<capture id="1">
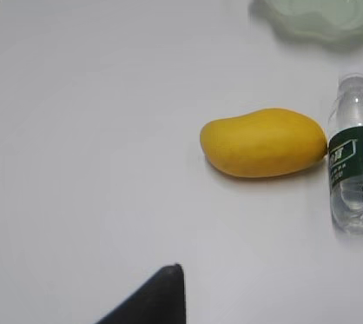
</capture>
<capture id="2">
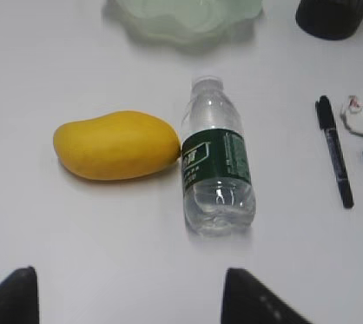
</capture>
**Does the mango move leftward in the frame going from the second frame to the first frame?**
no

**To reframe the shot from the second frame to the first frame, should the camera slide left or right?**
left

